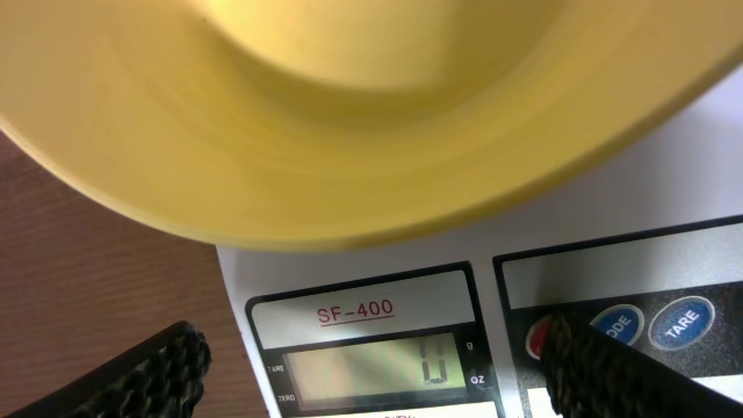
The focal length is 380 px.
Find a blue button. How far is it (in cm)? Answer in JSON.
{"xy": [682, 322], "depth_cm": 8.9}
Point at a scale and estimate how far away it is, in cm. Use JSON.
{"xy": [347, 261], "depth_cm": 10.4}
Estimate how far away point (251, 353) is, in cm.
11.7
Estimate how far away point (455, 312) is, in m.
0.10
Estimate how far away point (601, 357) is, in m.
0.07
